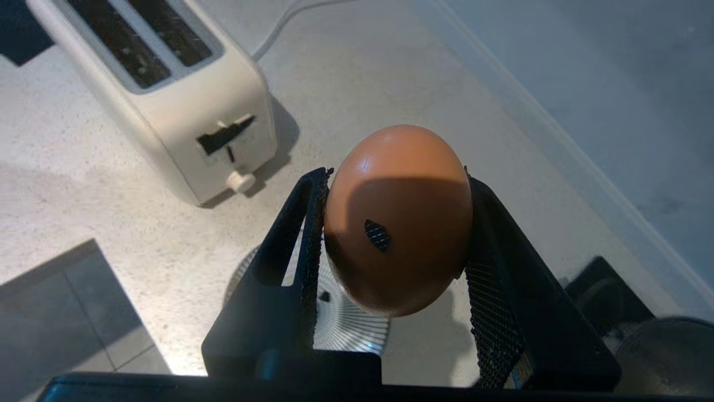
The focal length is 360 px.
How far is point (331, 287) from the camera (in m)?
0.407
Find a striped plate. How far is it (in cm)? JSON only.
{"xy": [334, 324], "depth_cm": 41.0}
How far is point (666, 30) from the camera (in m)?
0.378
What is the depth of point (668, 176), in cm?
44.3
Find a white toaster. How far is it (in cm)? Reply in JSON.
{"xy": [167, 95], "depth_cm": 30.3}
